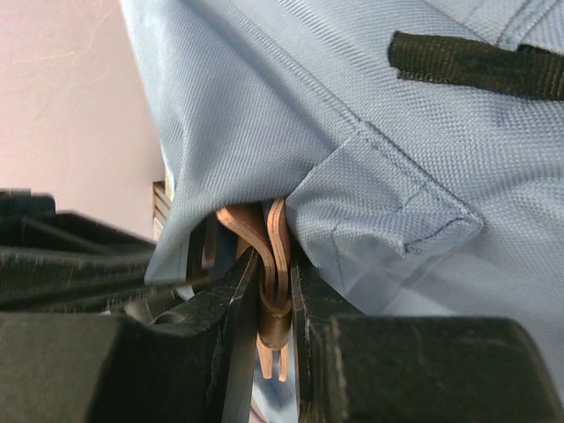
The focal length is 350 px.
Q1. I need to know which of the surface at (302, 174) and the surface at (226, 388) is farther from the camera.
A1. the surface at (302, 174)

Q2. What's the camera depth reading for the surface at (129, 193)? No need to be exact.
A2. 649 mm

Q3. In this picture, how far from the camera is the surface at (455, 49)? No need to be exact.
A3. 87 mm

Q4. What is the depth value of the surface at (396, 78)? No need to be exact.
A4. 102 mm

